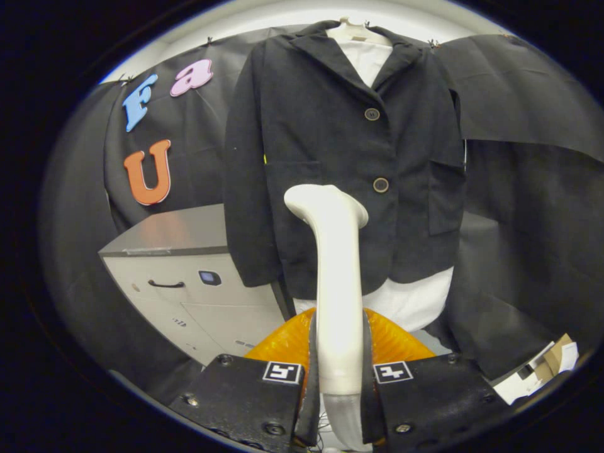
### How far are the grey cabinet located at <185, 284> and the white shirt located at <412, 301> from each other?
18.6 inches.

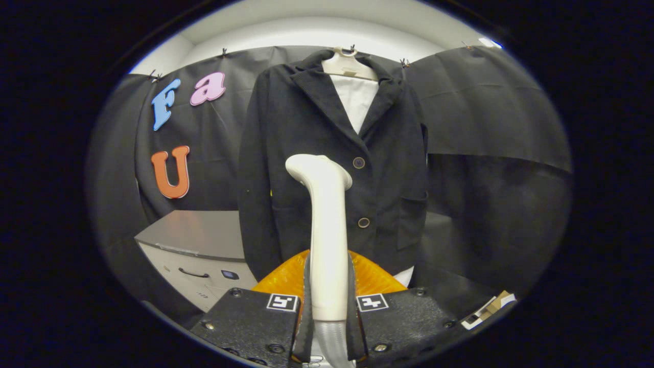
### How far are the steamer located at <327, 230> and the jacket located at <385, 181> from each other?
9.2 inches.

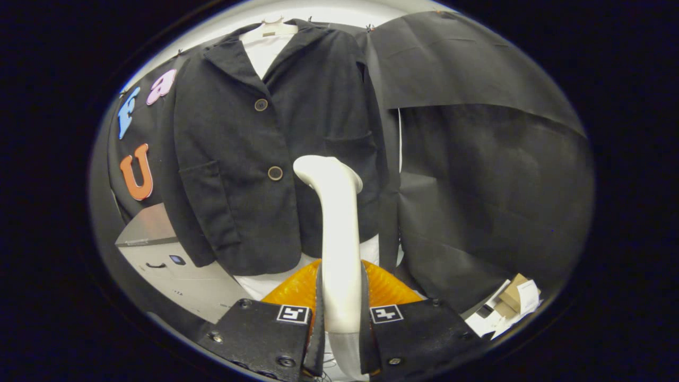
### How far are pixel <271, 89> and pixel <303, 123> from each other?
3.6 inches.

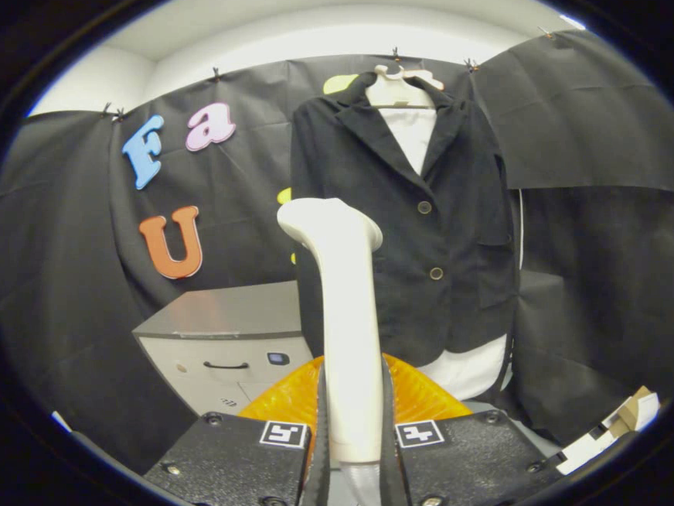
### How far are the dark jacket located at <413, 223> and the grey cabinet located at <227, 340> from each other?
17.0 inches.

